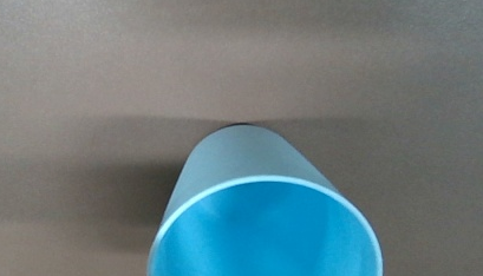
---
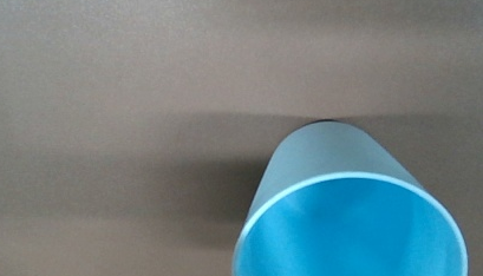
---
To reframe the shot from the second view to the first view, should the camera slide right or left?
Right

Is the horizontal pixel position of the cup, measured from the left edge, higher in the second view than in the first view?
Yes

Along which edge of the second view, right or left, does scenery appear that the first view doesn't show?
Left

